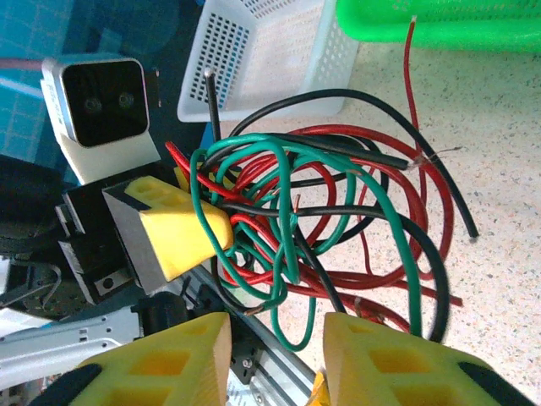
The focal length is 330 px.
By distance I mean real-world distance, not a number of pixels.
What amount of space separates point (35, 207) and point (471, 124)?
0.372 m

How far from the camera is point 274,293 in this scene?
123 mm

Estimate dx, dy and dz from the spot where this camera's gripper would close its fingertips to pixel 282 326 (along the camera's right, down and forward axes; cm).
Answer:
(1.4, 13.0, 36.3)

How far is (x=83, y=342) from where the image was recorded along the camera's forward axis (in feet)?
1.333

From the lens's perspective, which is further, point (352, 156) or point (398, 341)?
point (352, 156)

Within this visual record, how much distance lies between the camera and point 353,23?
1.079ft

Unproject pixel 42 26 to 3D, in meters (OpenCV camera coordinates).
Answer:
(-0.388, -0.304, 0.554)

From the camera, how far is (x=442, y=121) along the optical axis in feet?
1.114

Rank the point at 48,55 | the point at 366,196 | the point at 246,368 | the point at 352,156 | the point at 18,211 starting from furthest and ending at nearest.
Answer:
the point at 48,55 → the point at 246,368 → the point at 366,196 → the point at 18,211 → the point at 352,156

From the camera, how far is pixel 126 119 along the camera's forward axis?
0.586 ft

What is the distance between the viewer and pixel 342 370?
7.2 centimetres

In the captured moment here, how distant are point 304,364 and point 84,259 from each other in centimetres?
32.9

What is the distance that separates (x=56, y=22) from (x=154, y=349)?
2.277 feet

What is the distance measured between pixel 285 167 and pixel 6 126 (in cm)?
66.1

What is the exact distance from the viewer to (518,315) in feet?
0.863

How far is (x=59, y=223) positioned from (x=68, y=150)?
0.246 ft

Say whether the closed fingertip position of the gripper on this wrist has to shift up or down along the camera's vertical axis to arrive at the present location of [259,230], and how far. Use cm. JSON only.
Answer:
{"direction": "up", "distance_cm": 2.5}

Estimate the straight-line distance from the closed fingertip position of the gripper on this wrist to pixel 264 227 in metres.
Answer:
0.049

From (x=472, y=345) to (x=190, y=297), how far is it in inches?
18.85

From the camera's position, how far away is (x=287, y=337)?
0.445m

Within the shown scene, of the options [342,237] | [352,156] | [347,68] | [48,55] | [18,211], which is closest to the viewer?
[352,156]

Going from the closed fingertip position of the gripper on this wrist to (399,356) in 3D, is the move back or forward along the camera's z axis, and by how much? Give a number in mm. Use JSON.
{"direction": "back", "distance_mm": 22}

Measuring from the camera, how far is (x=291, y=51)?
550 mm

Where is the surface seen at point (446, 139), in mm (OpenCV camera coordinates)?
(177, -67, 333)

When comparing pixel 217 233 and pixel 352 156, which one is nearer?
pixel 352 156

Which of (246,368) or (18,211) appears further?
(246,368)

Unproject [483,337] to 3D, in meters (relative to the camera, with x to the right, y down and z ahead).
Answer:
(0.179, 0.111, 0.278)
